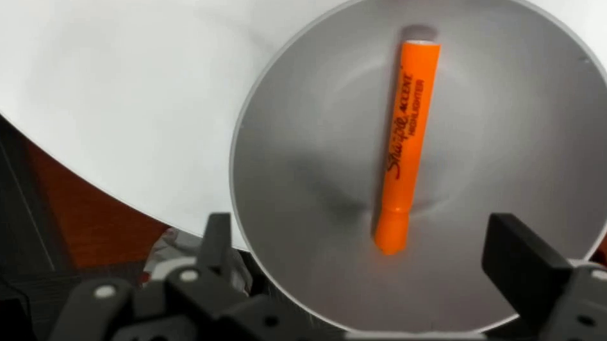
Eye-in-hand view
[request] I want to know how far the spot at pixel 159,268 is from the camera.
1) 26.9 cm
2) 98.0 cm
3) 51.3 cm
4) 187.2 cm
[reply] 2)
[request] How far away does the spot at pixel 485,268 sit from the point where this was shot?
1) 16.4 cm
2) 28.5 cm
[reply] 1)
[request] camera to the spot at pixel 8,97 distance pls
1) 27.3 cm
2) 13.8 cm
[reply] 1)
[request] Compute the depth of the spot at pixel 213,230 in camera coordinates.
1) 14.0 cm
2) 20.1 cm
[reply] 1)
[request] Between the spot at pixel 313,2 and the spot at pixel 518,223, which is at greater depth?
1) the spot at pixel 518,223
2) the spot at pixel 313,2
[reply] 2)
[request] I want to know how far the spot at pixel 222,93 is from the camera.
1) 27.1 cm
2) 16.9 cm
3) 70.4 cm
4) 43.7 cm
[reply] 1)
